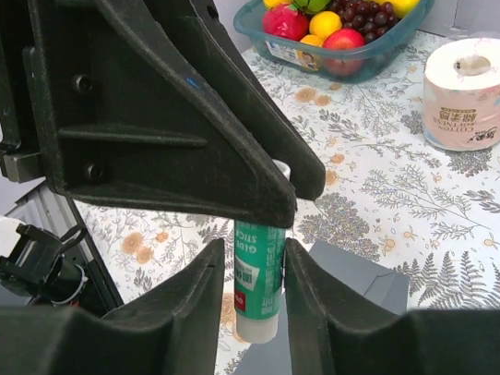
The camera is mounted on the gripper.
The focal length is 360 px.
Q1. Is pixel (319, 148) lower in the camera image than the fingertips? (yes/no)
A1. No

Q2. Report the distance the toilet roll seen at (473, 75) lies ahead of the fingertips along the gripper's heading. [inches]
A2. Approx. 12.2 inches

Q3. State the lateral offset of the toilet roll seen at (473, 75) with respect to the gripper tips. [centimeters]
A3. Right 25.8 centimeters

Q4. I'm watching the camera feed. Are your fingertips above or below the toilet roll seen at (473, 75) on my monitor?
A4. Below

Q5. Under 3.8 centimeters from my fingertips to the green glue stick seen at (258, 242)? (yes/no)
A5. Yes

